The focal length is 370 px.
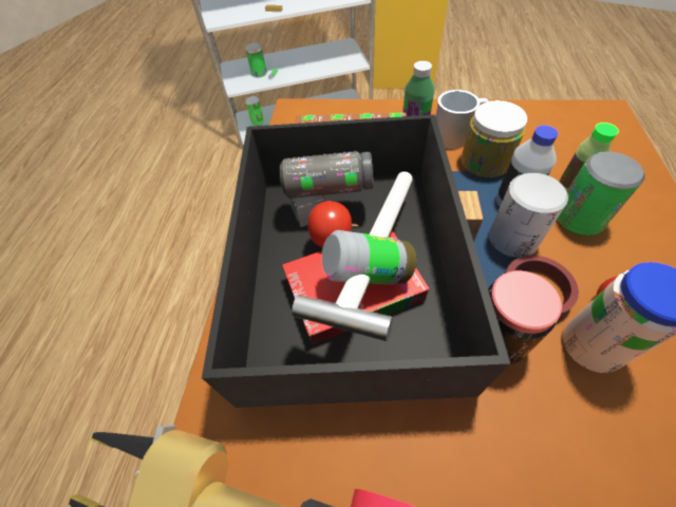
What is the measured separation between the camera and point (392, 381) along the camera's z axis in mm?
394

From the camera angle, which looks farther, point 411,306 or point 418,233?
point 418,233

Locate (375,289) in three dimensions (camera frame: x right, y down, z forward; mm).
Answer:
(51, 50, 508)

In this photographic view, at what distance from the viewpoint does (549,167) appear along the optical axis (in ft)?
1.772

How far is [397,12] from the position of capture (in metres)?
1.692

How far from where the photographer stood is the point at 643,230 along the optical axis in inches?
23.02

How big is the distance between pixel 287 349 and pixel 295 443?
11.5cm

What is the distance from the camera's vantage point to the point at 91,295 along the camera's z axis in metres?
1.339

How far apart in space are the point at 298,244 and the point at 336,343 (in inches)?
7.09

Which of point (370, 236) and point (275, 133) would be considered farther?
point (275, 133)

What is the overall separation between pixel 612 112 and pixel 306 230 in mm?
673

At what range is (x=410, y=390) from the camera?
0.423 meters

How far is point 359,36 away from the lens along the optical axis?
7.708 ft

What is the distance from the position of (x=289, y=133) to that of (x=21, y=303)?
4.393 ft

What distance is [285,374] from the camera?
36.3 cm

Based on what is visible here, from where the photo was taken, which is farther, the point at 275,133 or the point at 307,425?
the point at 275,133

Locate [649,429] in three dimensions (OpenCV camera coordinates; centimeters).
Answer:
(35.5, 20.1, 42.5)

